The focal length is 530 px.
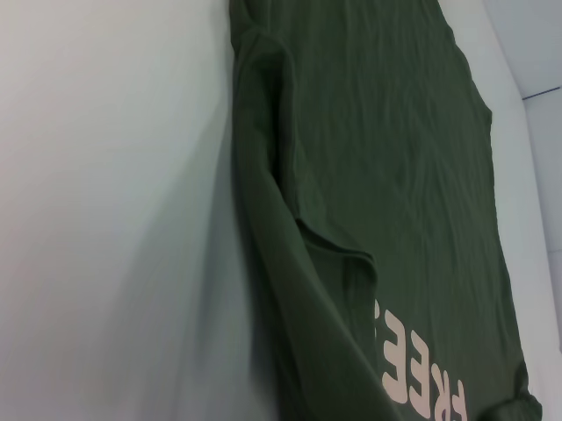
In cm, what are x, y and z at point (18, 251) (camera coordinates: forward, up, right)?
(14.8, -1.0, -7.0)

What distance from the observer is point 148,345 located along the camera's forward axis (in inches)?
7.00

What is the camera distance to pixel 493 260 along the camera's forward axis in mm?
611

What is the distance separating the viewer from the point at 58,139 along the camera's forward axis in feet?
0.548

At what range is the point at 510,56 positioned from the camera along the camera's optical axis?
1.105 metres

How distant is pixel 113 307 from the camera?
0.557ft

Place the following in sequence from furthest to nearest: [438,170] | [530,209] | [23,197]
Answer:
[530,209] → [438,170] → [23,197]

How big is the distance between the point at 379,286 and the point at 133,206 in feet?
0.658

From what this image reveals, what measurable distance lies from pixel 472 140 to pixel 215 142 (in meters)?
0.514

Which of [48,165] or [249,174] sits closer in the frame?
[48,165]

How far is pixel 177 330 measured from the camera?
19.0cm

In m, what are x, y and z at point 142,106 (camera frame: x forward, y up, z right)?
(0.201, 0.040, -0.050)

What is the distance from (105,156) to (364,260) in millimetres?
165

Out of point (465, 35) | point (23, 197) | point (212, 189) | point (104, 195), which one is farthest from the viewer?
point (465, 35)

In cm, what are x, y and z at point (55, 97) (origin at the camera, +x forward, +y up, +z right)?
(17.0, 3.7, -6.9)

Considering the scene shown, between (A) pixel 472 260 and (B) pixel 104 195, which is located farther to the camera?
(A) pixel 472 260

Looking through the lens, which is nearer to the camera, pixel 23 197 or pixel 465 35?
pixel 23 197

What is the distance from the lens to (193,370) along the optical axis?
192 millimetres

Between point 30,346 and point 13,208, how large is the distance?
38 mm

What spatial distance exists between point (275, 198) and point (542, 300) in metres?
0.749

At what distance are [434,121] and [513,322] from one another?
245mm

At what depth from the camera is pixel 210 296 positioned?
20.8 centimetres

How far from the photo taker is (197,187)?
0.216m
